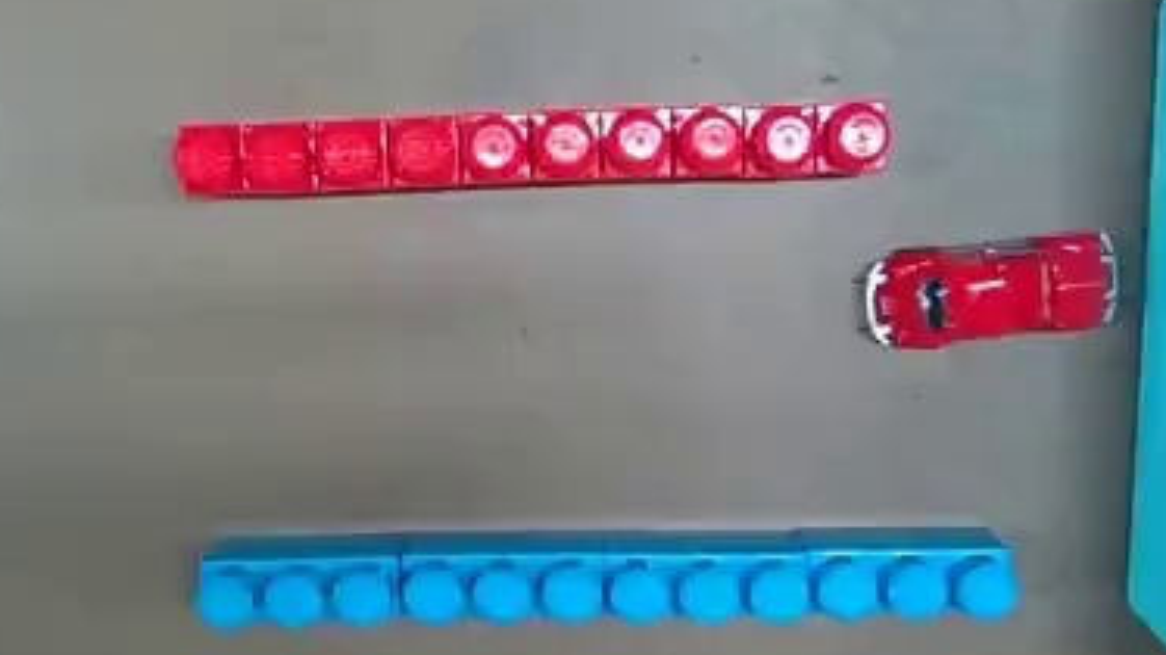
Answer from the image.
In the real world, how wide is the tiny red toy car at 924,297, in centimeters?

My estimate is 4.3 centimeters.

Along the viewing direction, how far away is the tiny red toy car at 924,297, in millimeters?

Its depth is about 539 millimeters.

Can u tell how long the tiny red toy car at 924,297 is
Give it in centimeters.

close to 11.0 centimeters

